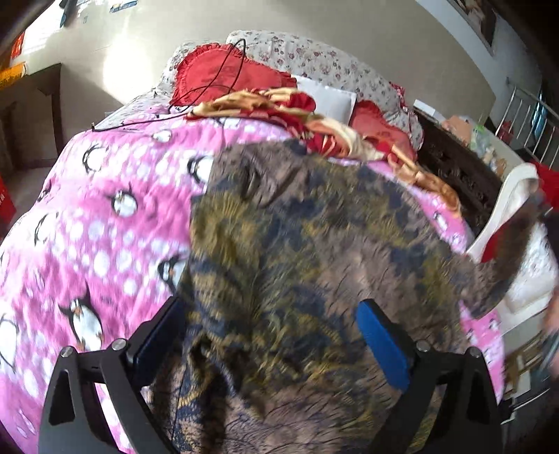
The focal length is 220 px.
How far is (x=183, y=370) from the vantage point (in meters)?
0.13

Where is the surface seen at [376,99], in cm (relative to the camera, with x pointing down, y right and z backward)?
(-66.8, 51.0, -77.7)

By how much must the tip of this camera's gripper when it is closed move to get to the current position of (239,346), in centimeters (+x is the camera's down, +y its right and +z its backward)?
(4.9, -2.3, -1.9)

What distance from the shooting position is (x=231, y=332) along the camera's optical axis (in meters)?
0.15

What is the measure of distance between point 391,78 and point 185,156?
1393mm

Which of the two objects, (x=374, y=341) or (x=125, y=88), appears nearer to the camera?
(x=374, y=341)

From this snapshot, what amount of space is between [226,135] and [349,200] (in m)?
0.21

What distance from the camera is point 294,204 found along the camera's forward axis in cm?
25.2

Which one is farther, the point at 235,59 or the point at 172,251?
the point at 235,59

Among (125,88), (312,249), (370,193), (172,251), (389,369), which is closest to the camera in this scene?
(389,369)

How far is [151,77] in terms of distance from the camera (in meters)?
0.80

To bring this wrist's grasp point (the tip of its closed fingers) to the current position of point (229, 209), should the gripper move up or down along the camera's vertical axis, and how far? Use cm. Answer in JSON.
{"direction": "up", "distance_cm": 6.5}

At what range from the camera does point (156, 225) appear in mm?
203

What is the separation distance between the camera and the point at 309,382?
0.15 m

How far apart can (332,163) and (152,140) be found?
0.882ft

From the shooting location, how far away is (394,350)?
0.07 m

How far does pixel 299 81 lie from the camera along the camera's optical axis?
650 mm

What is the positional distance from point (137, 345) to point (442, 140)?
1.53 metres

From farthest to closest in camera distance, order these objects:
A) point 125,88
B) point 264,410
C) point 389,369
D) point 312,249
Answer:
point 125,88 > point 312,249 > point 264,410 > point 389,369

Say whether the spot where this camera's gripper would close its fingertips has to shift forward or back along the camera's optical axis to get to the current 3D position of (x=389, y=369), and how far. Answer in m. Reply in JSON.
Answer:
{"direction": "back", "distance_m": 0.065}

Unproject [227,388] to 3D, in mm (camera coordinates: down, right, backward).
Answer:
(113, -33, -131)

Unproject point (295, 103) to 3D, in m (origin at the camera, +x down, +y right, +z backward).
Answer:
(-0.259, 0.047, -0.352)

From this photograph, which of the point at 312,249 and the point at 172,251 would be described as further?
the point at 312,249

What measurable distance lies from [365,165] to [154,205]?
13.66 inches

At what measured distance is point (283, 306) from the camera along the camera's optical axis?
18.8 centimetres

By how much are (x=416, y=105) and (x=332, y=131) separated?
1.36 meters

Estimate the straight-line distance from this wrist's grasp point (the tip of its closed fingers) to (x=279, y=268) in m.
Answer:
0.08
